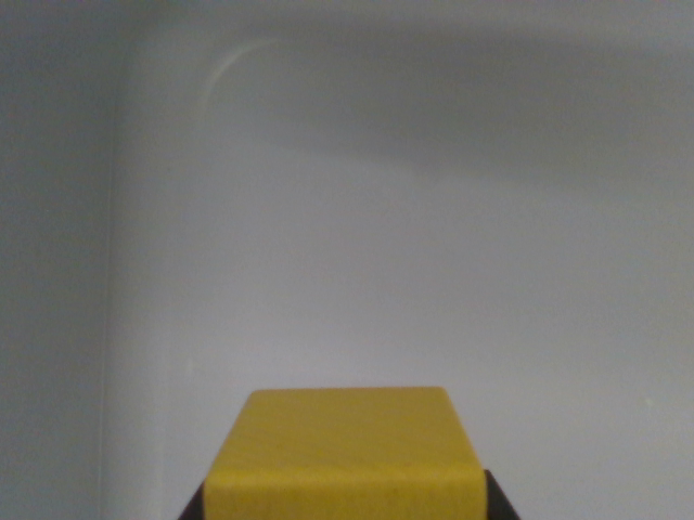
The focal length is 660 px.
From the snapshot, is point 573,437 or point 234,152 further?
point 573,437

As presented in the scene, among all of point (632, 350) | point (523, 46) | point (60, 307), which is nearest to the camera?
point (60, 307)

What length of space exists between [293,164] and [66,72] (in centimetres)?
10.5

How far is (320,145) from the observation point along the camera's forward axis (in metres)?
0.319

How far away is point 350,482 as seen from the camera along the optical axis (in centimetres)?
10.0

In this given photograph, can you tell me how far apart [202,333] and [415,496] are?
9.56 inches

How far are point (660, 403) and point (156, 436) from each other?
0.837ft

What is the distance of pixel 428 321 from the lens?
332 mm

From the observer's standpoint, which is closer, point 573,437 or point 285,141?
point 285,141

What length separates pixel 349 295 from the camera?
1.078 feet

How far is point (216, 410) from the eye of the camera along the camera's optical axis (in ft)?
1.094

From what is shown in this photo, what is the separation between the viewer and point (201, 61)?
0.311m

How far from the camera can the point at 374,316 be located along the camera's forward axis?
1.084ft

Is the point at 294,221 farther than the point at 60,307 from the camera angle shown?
Yes

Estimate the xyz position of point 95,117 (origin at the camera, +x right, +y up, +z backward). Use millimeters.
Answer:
(-111, 65, -289)

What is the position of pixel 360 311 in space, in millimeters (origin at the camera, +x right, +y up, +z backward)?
(4, -22, -330)

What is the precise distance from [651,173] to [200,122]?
0.220 metres

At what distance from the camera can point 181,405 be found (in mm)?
332

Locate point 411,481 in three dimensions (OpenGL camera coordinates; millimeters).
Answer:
(9, -33, -101)

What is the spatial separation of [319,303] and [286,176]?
0.213 feet

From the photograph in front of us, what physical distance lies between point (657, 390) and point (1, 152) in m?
0.314

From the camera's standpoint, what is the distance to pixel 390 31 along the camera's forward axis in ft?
1.028

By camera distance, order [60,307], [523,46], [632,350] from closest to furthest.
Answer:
[60,307]
[523,46]
[632,350]
